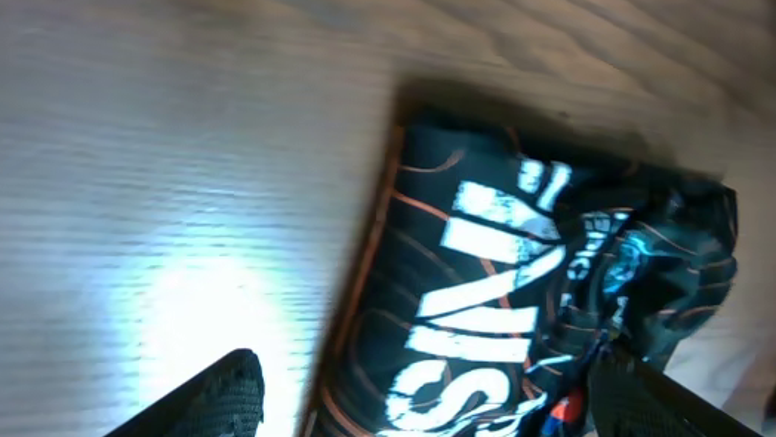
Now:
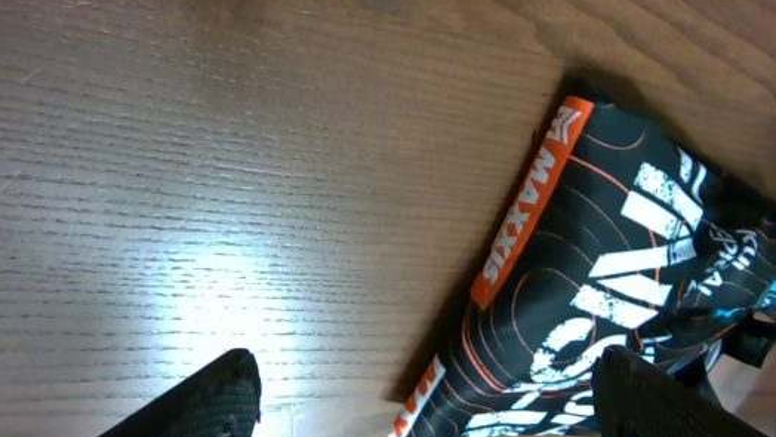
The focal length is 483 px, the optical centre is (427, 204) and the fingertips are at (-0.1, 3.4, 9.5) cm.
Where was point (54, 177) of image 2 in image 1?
[11, 207]
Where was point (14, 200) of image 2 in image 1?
out of view
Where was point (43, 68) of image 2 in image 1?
out of view
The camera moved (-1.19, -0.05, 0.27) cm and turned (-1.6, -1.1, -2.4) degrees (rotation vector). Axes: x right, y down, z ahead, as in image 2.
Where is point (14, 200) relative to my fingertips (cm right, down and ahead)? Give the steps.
Same point in image 1: out of view, so can't triangulate
Depth ≈ 15.5 cm
Right of the camera ≈ -13.5 cm
Down from the camera ≈ -0.1 cm
From the fingertips = (right, down, depth) − fingertips = (-13.5, -0.1, 15.5) − (-0.1, 3.4, 9.5) = (-13.4, -3.5, 6.0) cm
Between the fingers? no
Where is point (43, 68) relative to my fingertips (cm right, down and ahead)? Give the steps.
Same point in image 1: out of view, so can't triangulate
Depth ≈ 14.5 cm
Right of the camera ≈ -11.7 cm
Down from the camera ≈ -4.1 cm
From the fingertips = (right, down, depth) − fingertips = (-11.7, -4.1, 14.5) − (-0.1, 3.4, 9.5) = (-11.6, -7.5, 5.0) cm
Between the fingers? no
